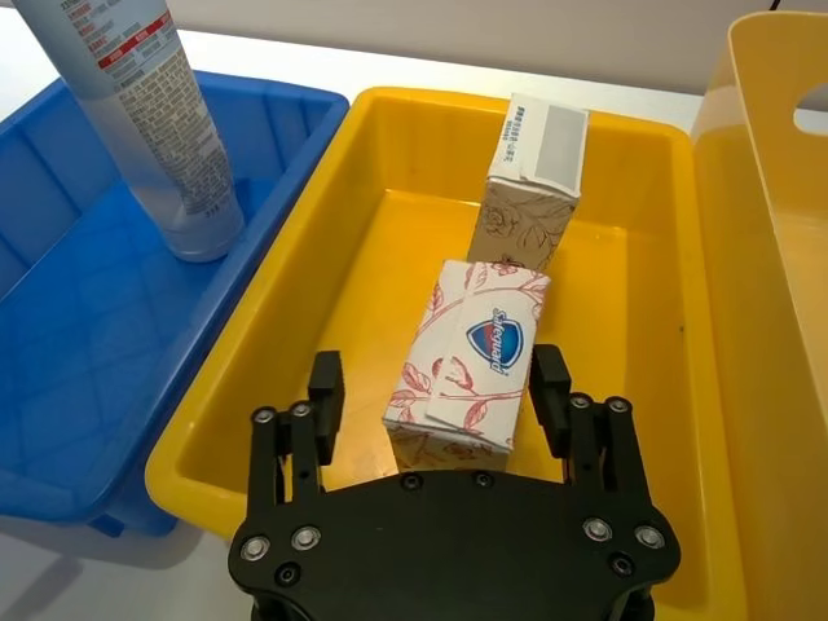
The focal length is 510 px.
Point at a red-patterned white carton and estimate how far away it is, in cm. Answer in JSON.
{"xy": [453, 410], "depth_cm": 13.6}
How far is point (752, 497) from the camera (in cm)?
14.9
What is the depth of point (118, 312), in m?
0.28
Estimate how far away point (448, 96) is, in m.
0.28
